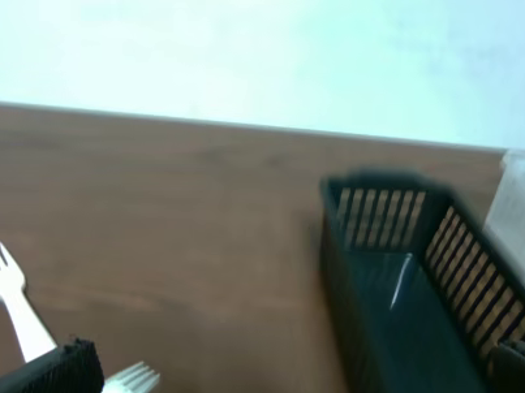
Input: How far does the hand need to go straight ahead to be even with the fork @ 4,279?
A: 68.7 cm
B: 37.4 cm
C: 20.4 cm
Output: C: 20.4 cm
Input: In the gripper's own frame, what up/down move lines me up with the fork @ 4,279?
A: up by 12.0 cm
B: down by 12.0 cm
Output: B: down by 12.0 cm
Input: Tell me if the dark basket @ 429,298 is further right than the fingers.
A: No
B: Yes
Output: B: Yes
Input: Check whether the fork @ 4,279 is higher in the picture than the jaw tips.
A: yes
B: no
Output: A: yes
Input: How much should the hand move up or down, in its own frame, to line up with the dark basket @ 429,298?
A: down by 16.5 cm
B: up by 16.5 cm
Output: A: down by 16.5 cm
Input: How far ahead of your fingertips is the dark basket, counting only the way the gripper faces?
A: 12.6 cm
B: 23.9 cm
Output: B: 23.9 cm
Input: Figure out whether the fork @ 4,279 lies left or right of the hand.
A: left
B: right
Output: A: left
